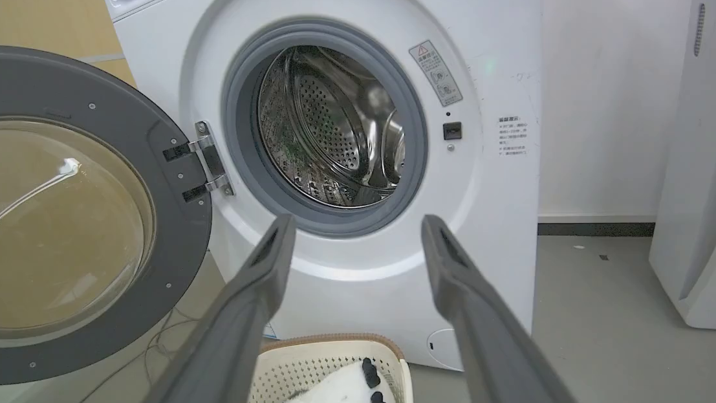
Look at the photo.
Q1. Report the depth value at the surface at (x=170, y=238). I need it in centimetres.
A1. 52.2 centimetres

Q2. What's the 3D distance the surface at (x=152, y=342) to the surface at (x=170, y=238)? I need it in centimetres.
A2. 56.0 centimetres

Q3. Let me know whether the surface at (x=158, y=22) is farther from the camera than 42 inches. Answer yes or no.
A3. No

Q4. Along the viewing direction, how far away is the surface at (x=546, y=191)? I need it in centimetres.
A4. 89.4 centimetres

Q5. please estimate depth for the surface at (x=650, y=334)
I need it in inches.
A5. 23.8 inches

